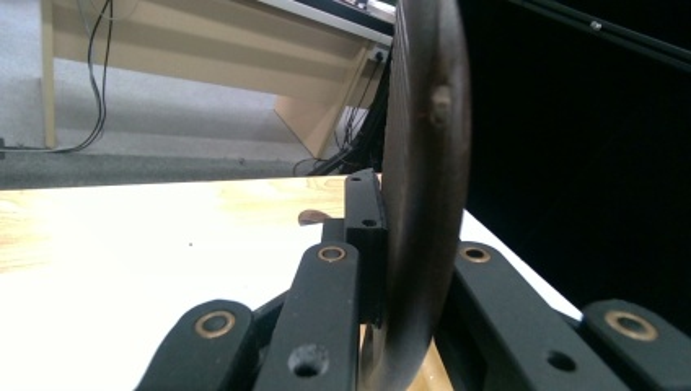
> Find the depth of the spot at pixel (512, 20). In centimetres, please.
110.5 cm
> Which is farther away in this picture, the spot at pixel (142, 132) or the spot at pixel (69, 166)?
The spot at pixel (142, 132)
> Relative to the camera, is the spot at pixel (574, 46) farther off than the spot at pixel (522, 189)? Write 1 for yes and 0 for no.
0
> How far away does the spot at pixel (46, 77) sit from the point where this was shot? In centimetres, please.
113.5 cm
